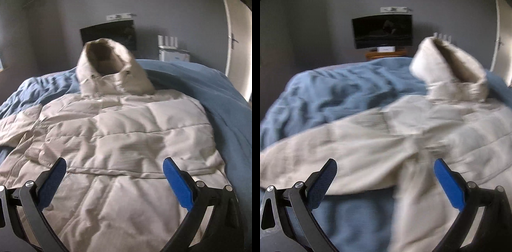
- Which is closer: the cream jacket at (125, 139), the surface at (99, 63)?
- It's the cream jacket at (125, 139).
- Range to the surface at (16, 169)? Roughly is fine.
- 18 cm.
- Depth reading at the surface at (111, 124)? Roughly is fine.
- I'd estimate 27 cm.
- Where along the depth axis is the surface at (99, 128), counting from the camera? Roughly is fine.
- I'd say 27 cm.
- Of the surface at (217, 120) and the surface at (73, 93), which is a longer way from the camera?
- The surface at (73, 93) is the more distant one.
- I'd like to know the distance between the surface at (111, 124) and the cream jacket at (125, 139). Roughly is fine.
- I'd say 6 cm.
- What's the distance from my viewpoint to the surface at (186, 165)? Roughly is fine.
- Maybe 18 cm.
